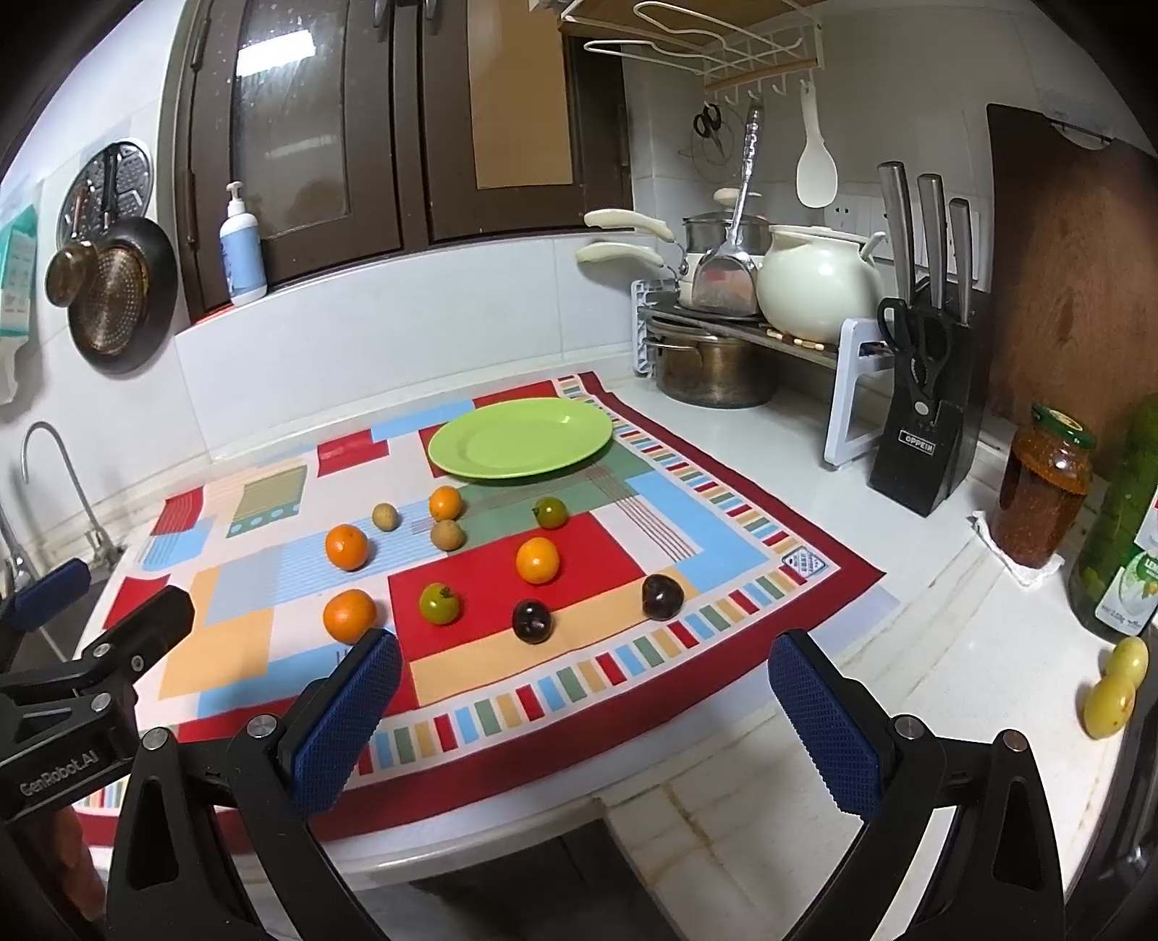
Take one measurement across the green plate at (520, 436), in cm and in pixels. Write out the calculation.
Actual span ~ 22.2 cm
Edges: (428, 453), (611, 422)
Span in pixels = sqrt((611 - 428)**2 + (453 - 422)**2) = 186 px
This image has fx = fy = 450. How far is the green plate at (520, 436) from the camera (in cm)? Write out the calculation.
Distance from the camera = focal length * actual span / span in pixels = 450 * 22.2 / 186 = 53.7 cm
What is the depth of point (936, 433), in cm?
32.7
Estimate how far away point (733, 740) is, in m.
0.209
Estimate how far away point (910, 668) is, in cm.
22.4
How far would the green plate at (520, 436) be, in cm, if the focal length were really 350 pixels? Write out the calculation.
Distance from the camera = focal length * actual span / span in pixels = 350 * 22.2 / 186 = 41.8 cm
